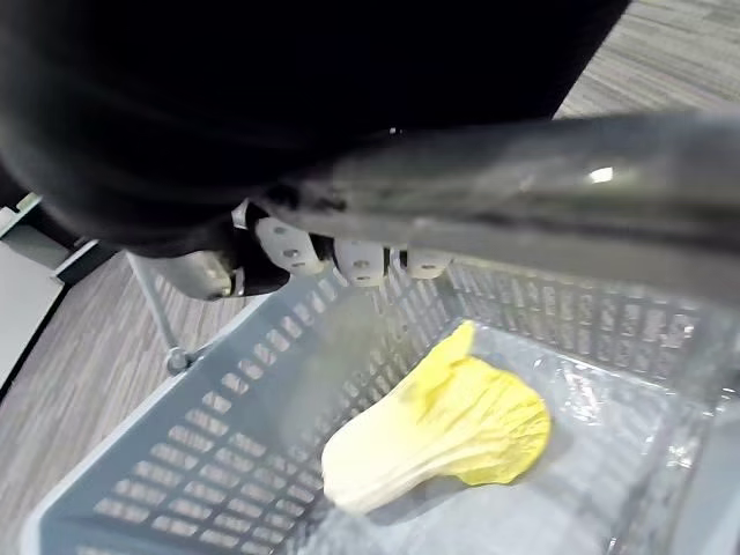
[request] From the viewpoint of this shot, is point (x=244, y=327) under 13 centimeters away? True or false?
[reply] False.
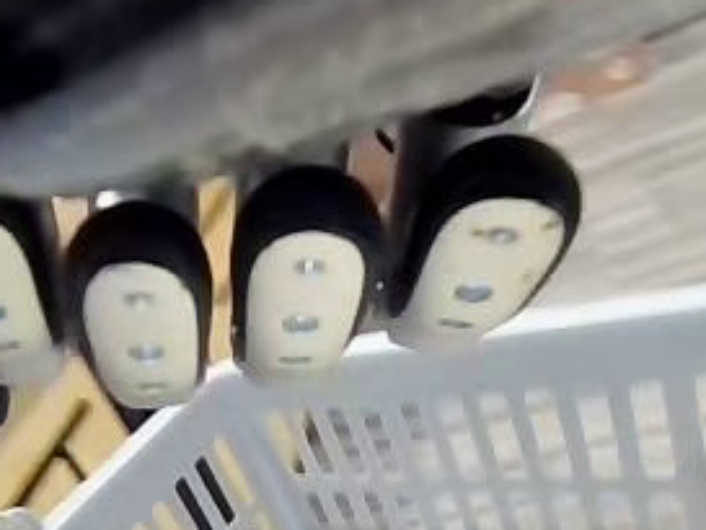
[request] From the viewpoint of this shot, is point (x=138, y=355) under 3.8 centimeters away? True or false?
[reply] False.
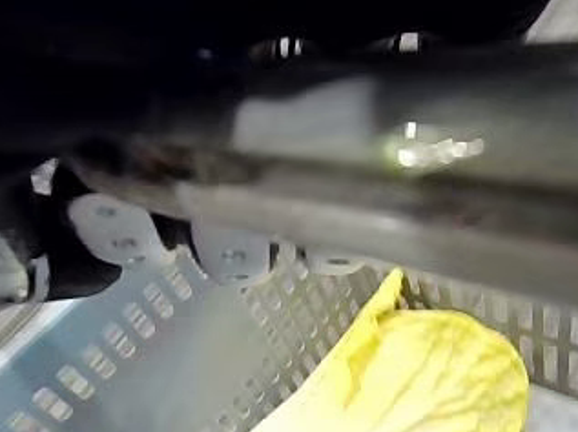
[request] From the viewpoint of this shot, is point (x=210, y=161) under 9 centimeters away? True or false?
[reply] True.
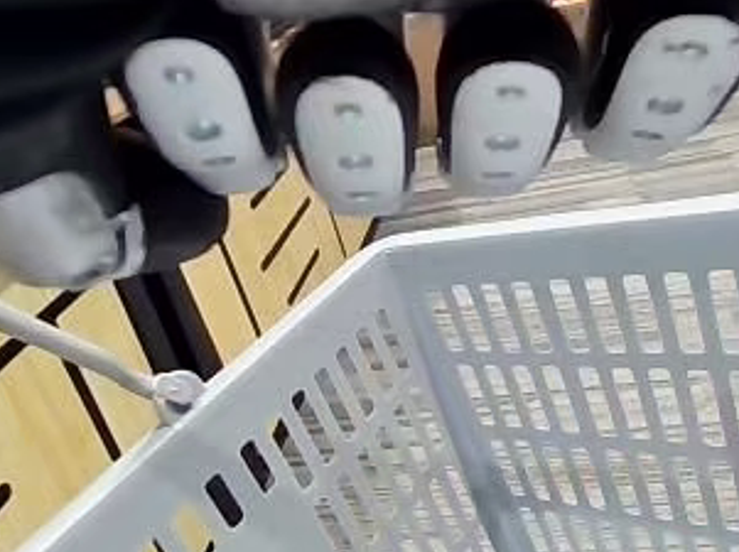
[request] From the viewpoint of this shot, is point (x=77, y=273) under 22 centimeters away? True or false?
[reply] True.
